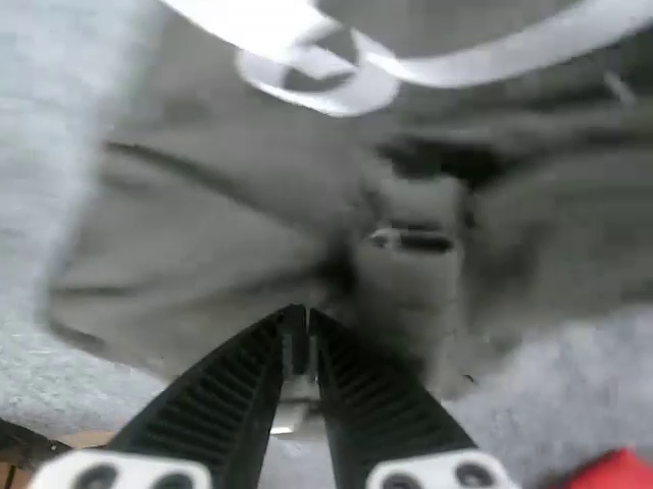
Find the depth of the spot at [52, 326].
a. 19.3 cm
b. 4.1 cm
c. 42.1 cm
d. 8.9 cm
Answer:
a. 19.3 cm
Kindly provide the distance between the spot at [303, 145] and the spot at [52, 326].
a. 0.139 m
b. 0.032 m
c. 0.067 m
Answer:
a. 0.139 m
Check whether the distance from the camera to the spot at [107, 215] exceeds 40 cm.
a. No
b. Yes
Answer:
a. No
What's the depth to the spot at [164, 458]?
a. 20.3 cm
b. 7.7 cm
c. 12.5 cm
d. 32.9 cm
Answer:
b. 7.7 cm
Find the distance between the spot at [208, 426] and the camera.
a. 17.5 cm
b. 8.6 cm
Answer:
b. 8.6 cm
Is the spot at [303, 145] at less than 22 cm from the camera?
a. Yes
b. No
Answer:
a. Yes
